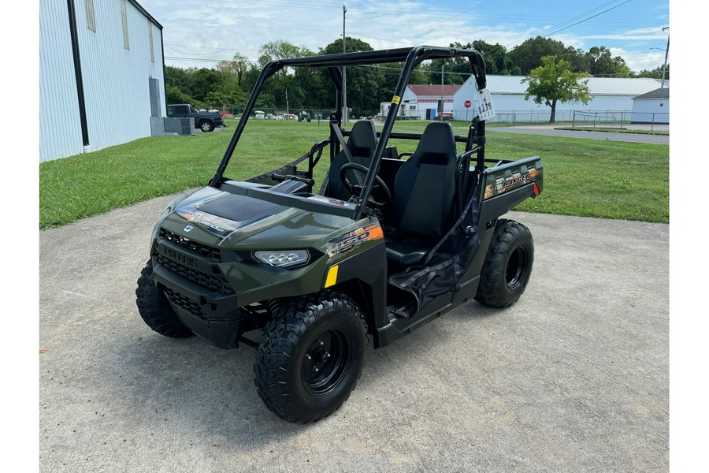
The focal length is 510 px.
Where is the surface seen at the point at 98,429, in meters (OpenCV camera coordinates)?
(-1.34, 1.01, 2.68)

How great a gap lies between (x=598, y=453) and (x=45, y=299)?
4211mm

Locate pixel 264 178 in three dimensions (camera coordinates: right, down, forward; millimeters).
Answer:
(-697, -447, 3947)

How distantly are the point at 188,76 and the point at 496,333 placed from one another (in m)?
73.4

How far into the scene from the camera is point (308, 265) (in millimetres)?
2561

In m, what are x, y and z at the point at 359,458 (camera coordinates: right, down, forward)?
(0.02, 1.08, 2.49)

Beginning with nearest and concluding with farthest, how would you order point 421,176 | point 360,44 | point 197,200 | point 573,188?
point 197,200 < point 421,176 < point 573,188 < point 360,44

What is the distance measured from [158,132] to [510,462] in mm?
27440

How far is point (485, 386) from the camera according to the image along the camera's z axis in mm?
3111

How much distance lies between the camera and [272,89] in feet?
150

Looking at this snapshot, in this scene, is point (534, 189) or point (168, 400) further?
point (534, 189)

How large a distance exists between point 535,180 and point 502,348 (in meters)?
1.59

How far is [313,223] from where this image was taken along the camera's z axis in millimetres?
2740

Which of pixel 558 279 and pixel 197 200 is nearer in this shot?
pixel 197 200

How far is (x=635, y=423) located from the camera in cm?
277

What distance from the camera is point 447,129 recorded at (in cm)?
375

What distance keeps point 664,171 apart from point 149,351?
41.2 feet

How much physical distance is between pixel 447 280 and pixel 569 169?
10238mm

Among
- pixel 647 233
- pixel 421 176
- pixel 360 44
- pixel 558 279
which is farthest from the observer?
pixel 360 44

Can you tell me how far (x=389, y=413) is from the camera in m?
2.85

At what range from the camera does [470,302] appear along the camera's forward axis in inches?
175

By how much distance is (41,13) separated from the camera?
1283 cm

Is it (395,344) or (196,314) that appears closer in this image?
(196,314)
